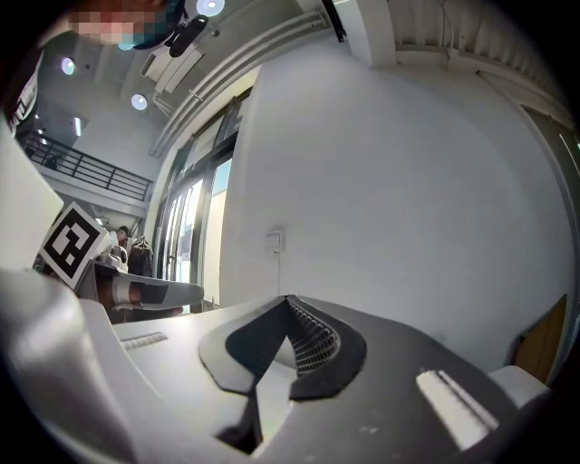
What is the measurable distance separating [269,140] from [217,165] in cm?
133.0

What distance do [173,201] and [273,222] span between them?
2.971 meters

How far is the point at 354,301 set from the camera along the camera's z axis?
403 millimetres

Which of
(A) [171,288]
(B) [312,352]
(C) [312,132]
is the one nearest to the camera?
(B) [312,352]

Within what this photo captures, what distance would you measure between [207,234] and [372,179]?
5.323 ft

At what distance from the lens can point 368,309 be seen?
374mm

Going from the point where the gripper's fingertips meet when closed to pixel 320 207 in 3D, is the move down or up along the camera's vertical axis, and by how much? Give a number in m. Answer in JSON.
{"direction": "up", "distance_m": 0.145}

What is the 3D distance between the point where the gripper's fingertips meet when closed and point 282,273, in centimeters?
47.1

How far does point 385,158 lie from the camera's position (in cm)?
44.2

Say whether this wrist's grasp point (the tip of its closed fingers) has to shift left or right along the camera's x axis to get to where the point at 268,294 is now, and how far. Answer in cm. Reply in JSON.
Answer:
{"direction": "left", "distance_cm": 8.1}

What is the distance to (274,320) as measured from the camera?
87 millimetres

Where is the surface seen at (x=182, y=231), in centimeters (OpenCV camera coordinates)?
(-164.6, 2.5, 181.6)

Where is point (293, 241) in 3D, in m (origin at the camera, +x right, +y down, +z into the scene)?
(0.019, 0.048, 0.566)

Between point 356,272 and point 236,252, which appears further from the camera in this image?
point 236,252

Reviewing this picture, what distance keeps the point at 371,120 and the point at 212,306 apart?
188.4cm

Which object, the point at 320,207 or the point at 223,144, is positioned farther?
the point at 223,144

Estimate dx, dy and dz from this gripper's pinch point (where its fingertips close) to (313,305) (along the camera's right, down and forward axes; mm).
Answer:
(25, 2, -16)

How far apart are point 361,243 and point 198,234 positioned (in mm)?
1703

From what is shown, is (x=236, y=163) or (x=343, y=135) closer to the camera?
(x=343, y=135)

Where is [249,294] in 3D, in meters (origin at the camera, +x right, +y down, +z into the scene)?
(-0.188, 0.310, 0.613)

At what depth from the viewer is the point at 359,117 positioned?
0.522 m

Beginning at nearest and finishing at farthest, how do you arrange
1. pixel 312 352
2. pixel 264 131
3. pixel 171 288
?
pixel 312 352
pixel 171 288
pixel 264 131

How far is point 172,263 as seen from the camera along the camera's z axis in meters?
1.759

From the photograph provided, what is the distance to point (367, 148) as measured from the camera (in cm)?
48.3

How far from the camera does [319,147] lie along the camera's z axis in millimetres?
594

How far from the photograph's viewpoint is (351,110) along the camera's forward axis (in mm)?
549

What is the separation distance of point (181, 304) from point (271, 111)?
4.105 feet
